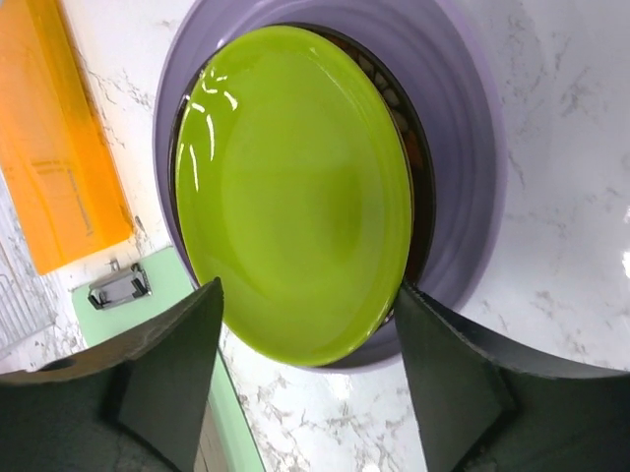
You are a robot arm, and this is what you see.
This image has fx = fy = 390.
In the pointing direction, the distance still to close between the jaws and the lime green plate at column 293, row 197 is 4 cm.
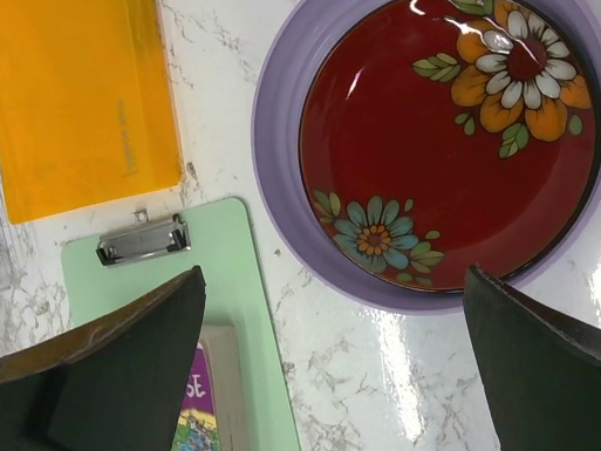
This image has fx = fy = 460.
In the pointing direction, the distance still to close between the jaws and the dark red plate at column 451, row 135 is 11 cm.
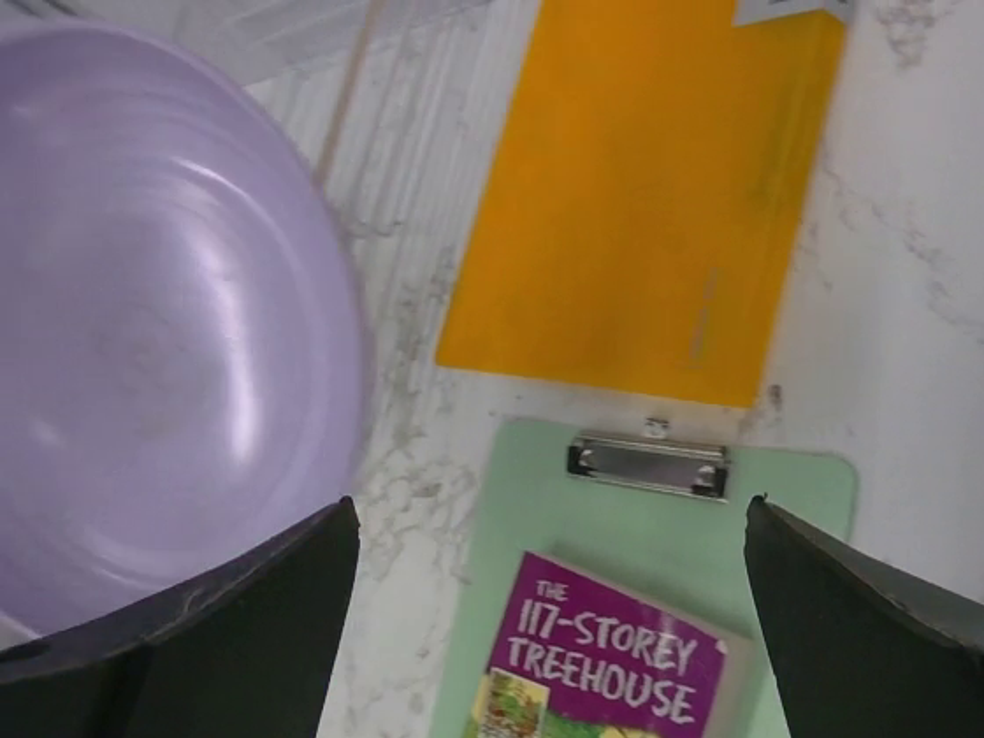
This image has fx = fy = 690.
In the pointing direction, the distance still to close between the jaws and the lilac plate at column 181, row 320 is 10 cm.
